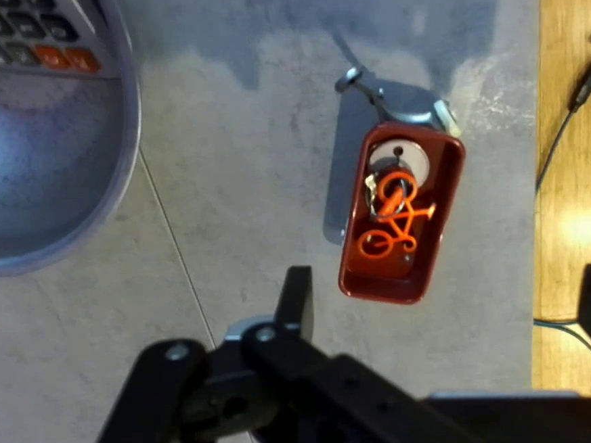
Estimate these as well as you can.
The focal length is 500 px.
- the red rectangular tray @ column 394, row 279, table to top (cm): 4
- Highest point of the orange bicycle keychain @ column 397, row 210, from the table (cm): 4
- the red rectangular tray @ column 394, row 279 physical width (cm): 5
